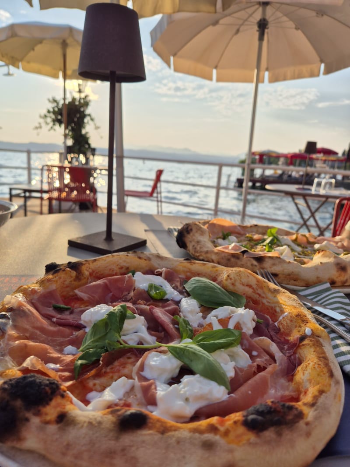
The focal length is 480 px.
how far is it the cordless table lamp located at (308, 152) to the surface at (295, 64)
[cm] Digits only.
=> 69.6
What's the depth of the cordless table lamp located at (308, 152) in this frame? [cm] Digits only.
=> 376.6
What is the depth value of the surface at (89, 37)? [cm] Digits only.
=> 147.3
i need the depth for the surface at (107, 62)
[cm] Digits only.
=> 146.7
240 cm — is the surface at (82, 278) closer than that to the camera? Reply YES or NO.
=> YES
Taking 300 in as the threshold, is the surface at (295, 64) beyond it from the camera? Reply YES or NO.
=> NO
